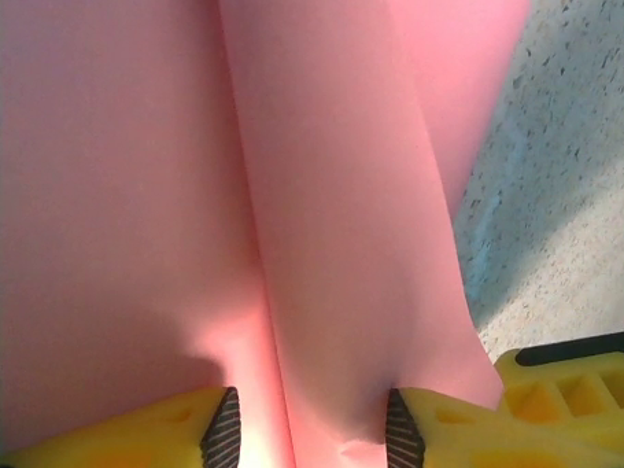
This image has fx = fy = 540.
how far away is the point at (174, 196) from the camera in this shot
about 6.9 centimetres
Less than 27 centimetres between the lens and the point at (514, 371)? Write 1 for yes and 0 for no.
1
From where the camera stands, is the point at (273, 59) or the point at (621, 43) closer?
the point at (273, 59)
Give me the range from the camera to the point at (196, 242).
about 7.5 centimetres
